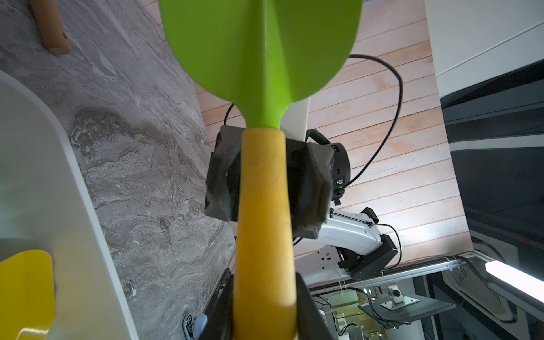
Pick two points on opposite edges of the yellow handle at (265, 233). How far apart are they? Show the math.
True span ≈ 2.1 cm
Endpoints: (237, 234), (291, 233)
Apparent span = √((291 - 237)² + (234 - 233)²) = 54 px
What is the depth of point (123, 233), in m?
0.277
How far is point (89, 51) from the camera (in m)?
0.290
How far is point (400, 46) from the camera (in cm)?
70.6
